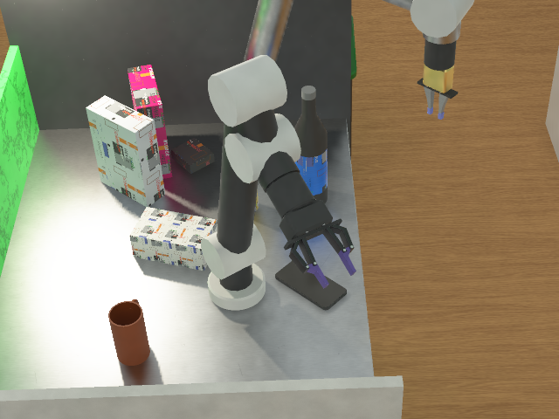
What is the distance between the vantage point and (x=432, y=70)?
6.683ft

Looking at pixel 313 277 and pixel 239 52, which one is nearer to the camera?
pixel 313 277

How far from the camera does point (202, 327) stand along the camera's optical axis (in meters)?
2.04

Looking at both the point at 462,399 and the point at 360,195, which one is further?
the point at 360,195

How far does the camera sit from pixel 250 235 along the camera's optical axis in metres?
1.96

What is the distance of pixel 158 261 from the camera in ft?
7.14

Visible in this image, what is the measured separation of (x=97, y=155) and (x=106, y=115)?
0.14 meters

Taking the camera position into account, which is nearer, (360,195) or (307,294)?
(307,294)

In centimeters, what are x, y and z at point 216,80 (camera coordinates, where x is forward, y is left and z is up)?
(163.6, 10.2, 20.8)

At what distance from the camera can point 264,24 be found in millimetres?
2145

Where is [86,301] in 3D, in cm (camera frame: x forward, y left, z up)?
(210.0, 39.9, -19.1)

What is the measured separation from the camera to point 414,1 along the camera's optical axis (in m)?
1.91

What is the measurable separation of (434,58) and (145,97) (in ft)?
2.18

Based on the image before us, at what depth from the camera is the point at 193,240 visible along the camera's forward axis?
213.0 centimetres

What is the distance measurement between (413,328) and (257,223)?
1.10 m

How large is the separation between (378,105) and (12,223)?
2.11 meters

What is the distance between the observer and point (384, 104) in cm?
408.1
